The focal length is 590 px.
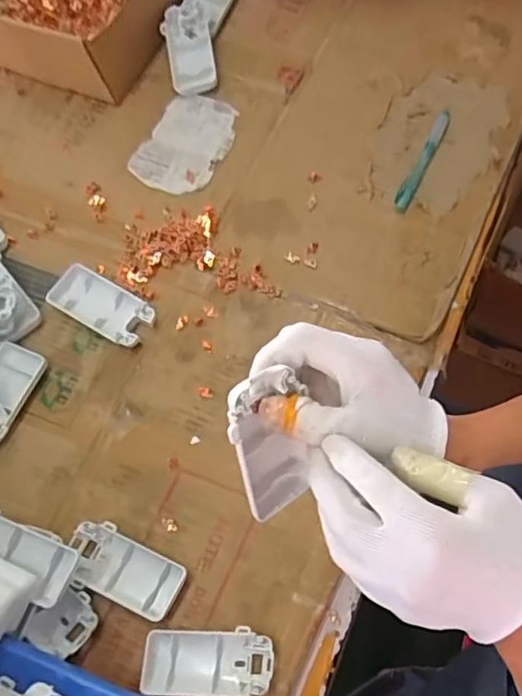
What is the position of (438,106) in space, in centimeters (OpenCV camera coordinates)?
(18.2, -23.8, 61.5)

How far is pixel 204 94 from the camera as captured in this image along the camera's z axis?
2.172ft

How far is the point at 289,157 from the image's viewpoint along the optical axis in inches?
24.00

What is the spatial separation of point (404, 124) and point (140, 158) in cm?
26.1

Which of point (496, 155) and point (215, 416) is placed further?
point (496, 155)

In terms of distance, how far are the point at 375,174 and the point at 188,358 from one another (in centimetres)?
25.2

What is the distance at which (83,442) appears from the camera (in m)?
0.530

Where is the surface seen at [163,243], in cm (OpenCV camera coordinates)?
(-8.3, -9.0, 59.0)

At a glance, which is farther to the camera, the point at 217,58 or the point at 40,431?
the point at 217,58

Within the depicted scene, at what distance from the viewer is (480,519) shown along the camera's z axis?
0.273 meters

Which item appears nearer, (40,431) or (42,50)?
(40,431)

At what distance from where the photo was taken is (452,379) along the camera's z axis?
0.892m

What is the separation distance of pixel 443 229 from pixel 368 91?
0.593ft

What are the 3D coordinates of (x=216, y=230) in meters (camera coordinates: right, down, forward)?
(-0.036, -0.103, 0.590)

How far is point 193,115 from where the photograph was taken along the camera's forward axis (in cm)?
65.6

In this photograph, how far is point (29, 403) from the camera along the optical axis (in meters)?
0.547

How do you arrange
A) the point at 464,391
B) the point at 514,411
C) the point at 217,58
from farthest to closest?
1. the point at 464,391
2. the point at 217,58
3. the point at 514,411

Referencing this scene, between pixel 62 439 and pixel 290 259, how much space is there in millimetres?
252

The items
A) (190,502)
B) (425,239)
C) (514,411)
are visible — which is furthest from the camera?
(425,239)

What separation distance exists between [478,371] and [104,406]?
23.24 inches

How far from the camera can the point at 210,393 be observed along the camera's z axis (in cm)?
52.4

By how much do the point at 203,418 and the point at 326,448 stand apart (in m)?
0.218

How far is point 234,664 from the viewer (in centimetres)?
42.8
